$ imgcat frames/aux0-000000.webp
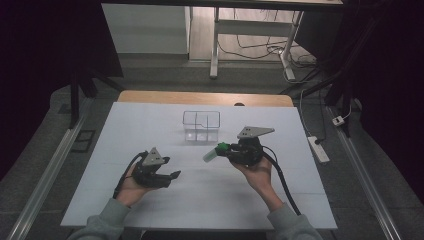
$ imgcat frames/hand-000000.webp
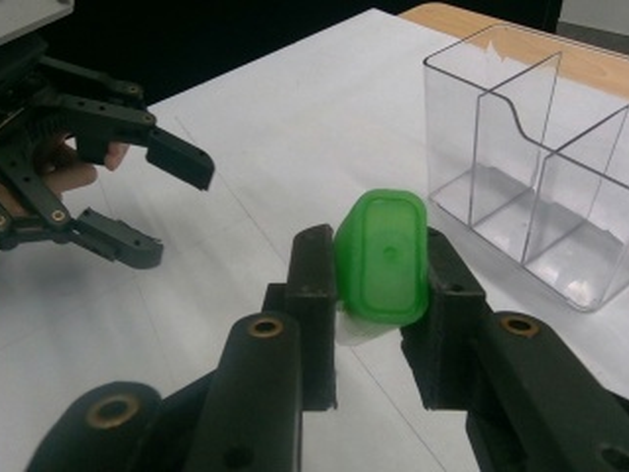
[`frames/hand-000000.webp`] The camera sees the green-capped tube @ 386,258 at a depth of 8.5 cm.
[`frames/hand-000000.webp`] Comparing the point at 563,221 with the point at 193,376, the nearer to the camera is the point at 563,221.
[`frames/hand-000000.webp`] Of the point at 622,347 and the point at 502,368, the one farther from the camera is the point at 622,347.
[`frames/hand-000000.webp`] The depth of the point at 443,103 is 23.0 cm.
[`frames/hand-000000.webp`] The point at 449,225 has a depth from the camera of 27.9 cm.
